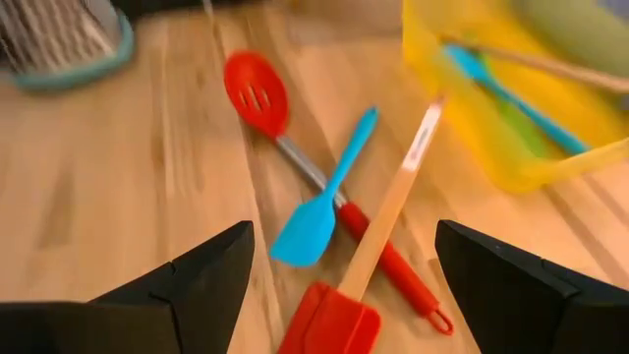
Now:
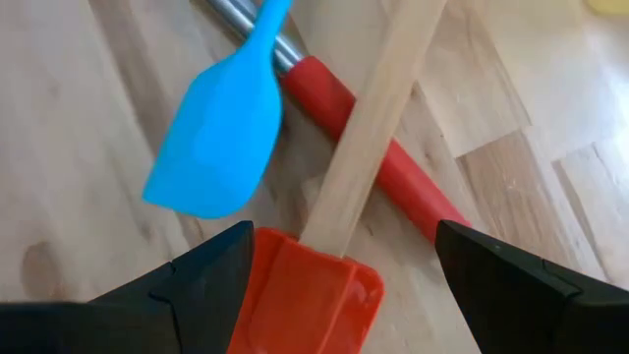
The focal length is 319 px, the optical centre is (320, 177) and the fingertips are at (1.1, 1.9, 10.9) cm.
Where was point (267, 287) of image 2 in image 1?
[317, 313]
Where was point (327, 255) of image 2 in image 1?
[351, 298]
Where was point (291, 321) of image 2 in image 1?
[328, 333]
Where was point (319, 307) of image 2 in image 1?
[344, 327]
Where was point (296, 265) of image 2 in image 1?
[334, 303]
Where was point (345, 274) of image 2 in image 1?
[359, 310]
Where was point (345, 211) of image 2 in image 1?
[362, 275]
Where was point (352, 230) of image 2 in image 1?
[365, 286]
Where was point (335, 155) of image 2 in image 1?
[359, 246]
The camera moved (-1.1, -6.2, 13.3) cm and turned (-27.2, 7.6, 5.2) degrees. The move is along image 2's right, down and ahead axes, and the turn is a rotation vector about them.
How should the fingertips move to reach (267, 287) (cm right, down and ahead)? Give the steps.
Match in image 1: (317, 313)
Lens distortion: small
Corrected for the turn = (317, 313) rotated by (27.2, -7.6, -5.2) degrees = (280, 156)
Parallax in y = 156 − 287 = -131 px
Pixels from centre = 156 − 177 = -21 px
Depth = (focal length × move down − pixels from centre × move ahead) / parallax = (319 × (-6.2) − (-21) × 13.3) / (-131) = (-1977.8 − (-279.3)) / (-131) = -1698.5 / (-131) = 13.0 cm
Right of the camera = (x − centre x) × depth / focal length = (267 − 320) × 13.0 / 319 = -2.2 cm
Down from the camera = (y − centre y) × depth / focal length = (287 − 177) × 13.0 / 319 = 4.5 cm
From the fingertips = (right, down, depth) − fingertips = (-2.2, 4.5, 13.0) − (1.1, 1.9, 10.9) = (-3.3, 2.6, 2.1) cm
Is that point where the fingertips would close? no
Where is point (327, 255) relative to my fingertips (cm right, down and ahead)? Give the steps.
Match in image 1: (351, 298)
Lens distortion: small
Corrected for the turn = (351, 298) rotated by (27.2, -7.6, -5.2) degrees = (311, 140)
Parallax in y = 140 − 255 = -115 px
Pixels from centre = 140 − 177 = -37 px
Depth = (focal length × move down − pixels from centre × move ahead) / parallax = (319 × (-6.2) − (-37) × 13.3) / (-115) = (-1977.8 − (-492.1)) / (-115) = -1485.7 / (-115) = 12.9 cm
Right of the camera = (x − centre x) × depth / focal length = (327 − 320) × 12.9 / 319 = 0.3 cm
Down from the camera = (y − centre y) × depth / focal length = (255 − 177) × 12.9 / 319 = 3.2 cm
From the fingertips = (right, down, depth) − fingertips = (0.3, 3.2, 12.9) − (1.1, 1.9, 10.9) = (-0.8, 1.3, 2.0) cm
Is that point where the fingertips would close? no
